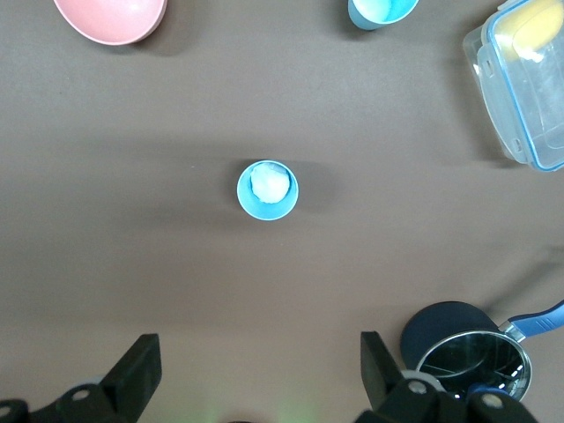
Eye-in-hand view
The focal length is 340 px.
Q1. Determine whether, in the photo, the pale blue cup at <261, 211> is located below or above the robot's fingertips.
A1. Above.

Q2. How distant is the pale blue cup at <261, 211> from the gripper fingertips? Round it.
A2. Roughly 0.33 m.

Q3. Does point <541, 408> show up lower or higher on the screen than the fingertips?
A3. Lower.

